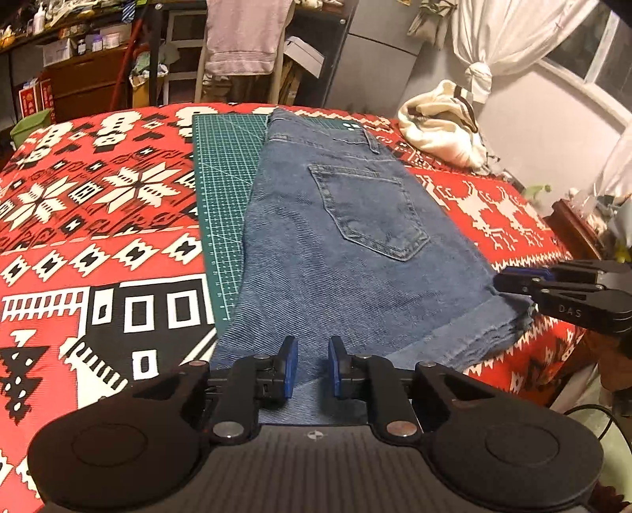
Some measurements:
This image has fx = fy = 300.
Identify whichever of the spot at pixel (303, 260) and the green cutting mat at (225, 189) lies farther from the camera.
The green cutting mat at (225, 189).
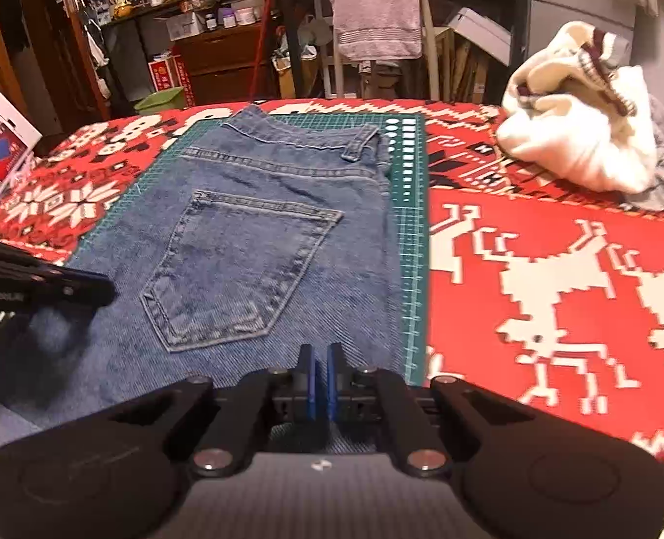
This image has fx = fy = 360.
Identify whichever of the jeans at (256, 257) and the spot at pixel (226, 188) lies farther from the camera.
The spot at pixel (226, 188).
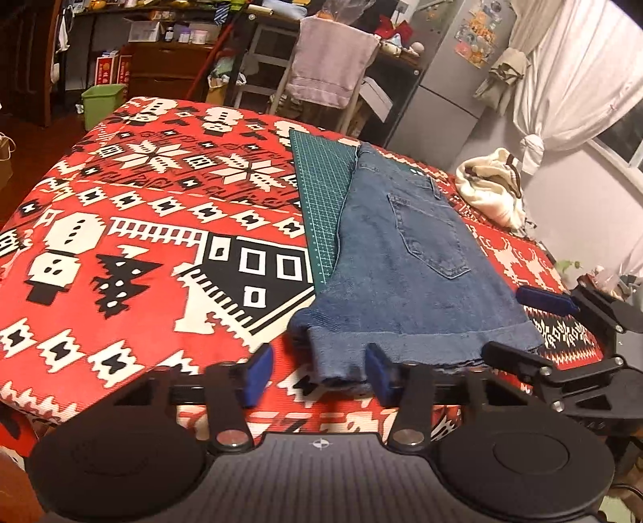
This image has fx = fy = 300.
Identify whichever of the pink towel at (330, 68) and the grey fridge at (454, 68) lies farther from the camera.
The grey fridge.
